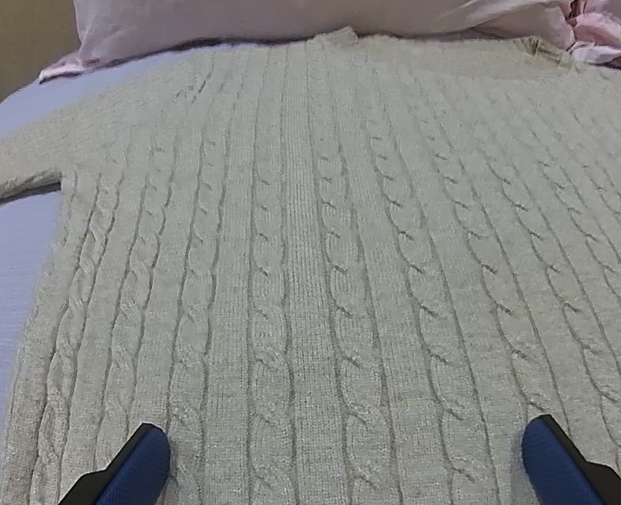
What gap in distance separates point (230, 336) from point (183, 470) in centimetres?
4.6

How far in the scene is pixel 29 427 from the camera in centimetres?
11.2

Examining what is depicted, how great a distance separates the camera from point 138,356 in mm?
132

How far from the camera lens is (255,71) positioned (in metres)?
0.303

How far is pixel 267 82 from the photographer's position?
286mm

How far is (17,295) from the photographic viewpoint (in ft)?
0.522

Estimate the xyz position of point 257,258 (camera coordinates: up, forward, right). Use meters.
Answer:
(-0.002, 0.160, -0.020)

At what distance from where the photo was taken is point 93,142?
0.249 metres

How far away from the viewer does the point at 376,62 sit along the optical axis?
0.303 metres

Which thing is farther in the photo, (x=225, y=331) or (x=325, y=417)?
(x=225, y=331)

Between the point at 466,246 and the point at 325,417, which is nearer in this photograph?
the point at 325,417

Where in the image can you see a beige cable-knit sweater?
[348, 284]

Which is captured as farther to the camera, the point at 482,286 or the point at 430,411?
the point at 482,286

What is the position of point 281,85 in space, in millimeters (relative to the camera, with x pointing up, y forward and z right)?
(116, 279, -21)

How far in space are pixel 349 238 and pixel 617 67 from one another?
0.425m

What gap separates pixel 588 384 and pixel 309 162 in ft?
0.504

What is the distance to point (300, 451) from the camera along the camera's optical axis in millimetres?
107

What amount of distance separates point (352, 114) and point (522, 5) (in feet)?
0.783
